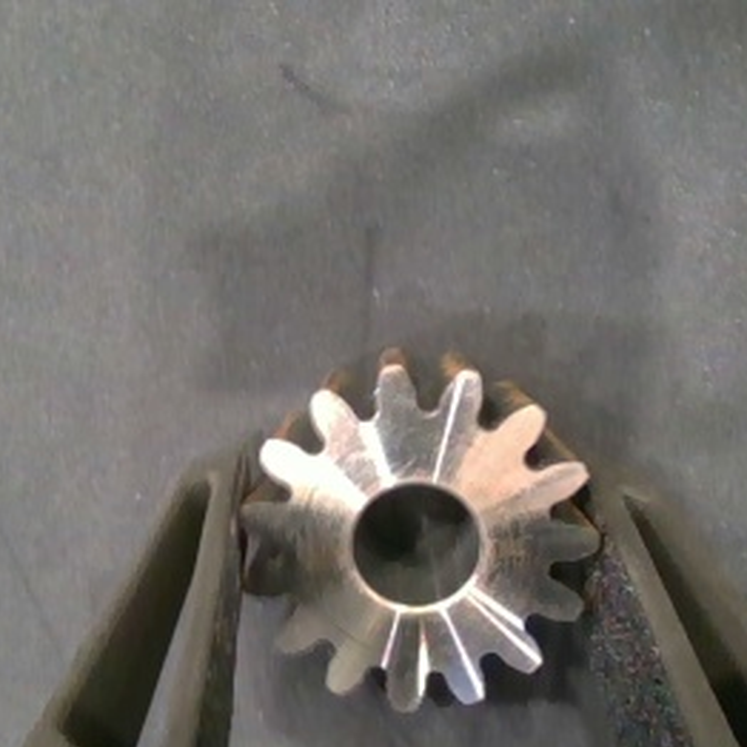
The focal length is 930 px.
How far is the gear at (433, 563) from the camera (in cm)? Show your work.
True size ≈ 4.3 cm
Opposite edges: (380, 368), (471, 703)
Size in pixels = √((471 − 380)² + (703 − 368)²) = 347 px
Distance from the camera = focal length × true size ÷ size in pixels = 930 × 4.3 ÷ 347 = 11.5 cm
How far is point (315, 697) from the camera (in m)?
0.140
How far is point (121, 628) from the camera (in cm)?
9.1
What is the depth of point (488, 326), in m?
0.125
